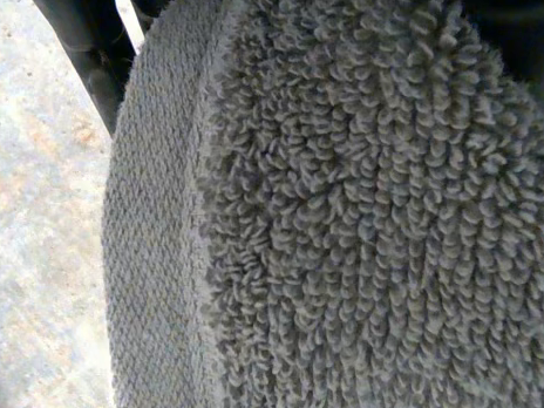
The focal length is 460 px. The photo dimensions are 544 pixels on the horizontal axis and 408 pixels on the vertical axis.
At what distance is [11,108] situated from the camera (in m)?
0.671

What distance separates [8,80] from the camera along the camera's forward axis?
0.671 m

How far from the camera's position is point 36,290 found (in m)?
0.673

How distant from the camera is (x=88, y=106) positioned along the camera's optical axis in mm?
697

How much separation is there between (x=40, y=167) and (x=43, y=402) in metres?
0.335

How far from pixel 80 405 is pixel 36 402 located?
5.7 cm

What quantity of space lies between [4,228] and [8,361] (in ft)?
0.611

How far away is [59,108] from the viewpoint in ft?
2.250

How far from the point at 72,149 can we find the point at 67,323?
0.827 feet

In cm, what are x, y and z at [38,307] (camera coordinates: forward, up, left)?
(67.3, -14.7, 33.1)

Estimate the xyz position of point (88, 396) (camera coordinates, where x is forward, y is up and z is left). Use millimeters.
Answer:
(686, -280, 265)

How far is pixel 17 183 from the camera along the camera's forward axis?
671mm

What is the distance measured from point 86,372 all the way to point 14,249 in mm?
204

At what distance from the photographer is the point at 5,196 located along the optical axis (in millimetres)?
667

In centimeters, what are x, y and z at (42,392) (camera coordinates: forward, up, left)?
(67.1, -26.6, 32.3)

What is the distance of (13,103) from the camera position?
2.204ft

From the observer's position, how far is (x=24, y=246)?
0.671 metres

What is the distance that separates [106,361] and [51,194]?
258 mm
